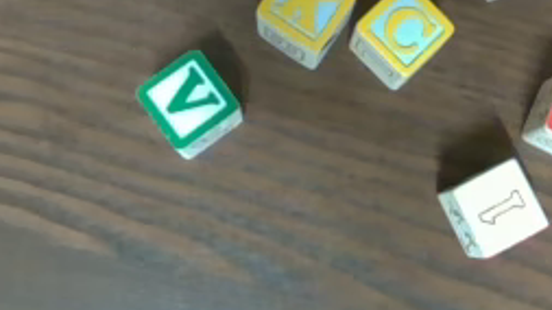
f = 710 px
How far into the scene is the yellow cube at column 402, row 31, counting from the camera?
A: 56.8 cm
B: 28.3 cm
B: 28.3 cm
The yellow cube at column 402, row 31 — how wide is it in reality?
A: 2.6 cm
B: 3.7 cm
B: 3.7 cm
